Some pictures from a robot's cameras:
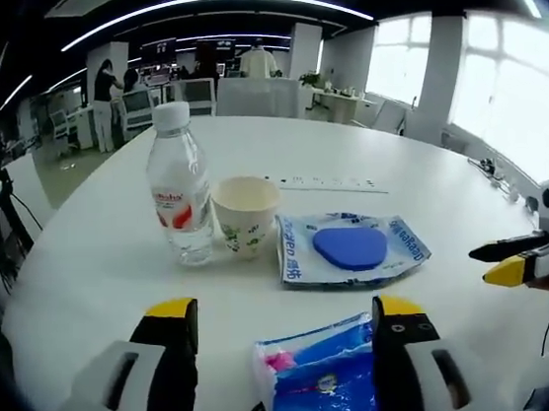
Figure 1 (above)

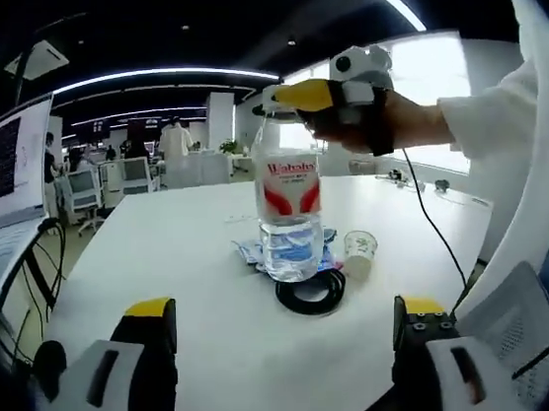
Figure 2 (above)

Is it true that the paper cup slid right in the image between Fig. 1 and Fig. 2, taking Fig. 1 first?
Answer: Yes.
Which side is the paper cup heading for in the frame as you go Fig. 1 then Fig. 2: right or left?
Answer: Right.
